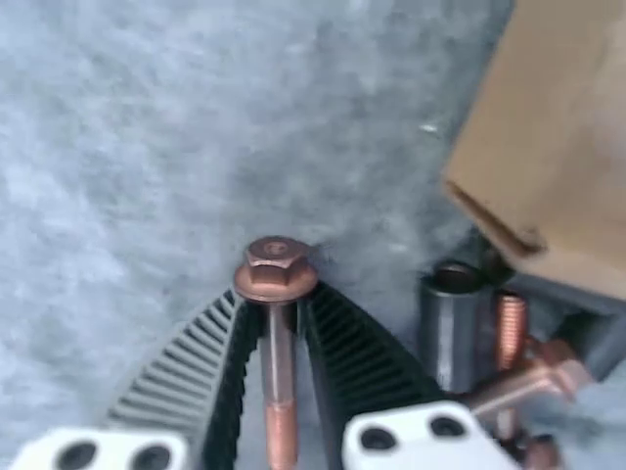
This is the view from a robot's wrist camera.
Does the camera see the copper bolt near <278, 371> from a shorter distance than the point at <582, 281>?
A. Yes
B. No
B
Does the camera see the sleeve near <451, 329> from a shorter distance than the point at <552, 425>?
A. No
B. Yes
B
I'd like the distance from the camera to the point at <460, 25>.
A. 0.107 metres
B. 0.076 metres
A
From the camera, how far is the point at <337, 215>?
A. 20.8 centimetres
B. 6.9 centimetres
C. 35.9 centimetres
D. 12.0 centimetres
D
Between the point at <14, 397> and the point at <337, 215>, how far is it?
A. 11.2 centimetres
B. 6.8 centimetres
A
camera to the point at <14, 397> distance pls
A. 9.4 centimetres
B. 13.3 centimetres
B
